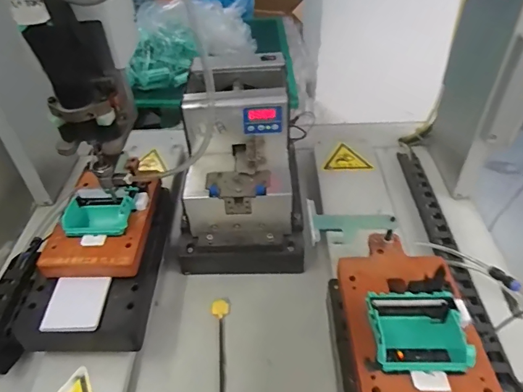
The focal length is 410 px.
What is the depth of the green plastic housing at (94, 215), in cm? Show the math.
Edges: (62, 213), (134, 211)
Physical span ≈ 8.1 cm
Span in the image = sqrt((134 - 62)^2 + (213 - 211)^2) = 72 px
Depth = focal length * physical span / span in the image = 410 * 8.1 / 72 = 46.1 cm
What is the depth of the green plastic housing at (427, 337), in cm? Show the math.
Edges: (375, 350), (475, 350)
Physical span ≈ 8.2 cm
Span in the image = 475 - 375 = 100 px
Depth = focal length * physical span / span in the image = 410 * 8.2 / 100 = 33.6 cm
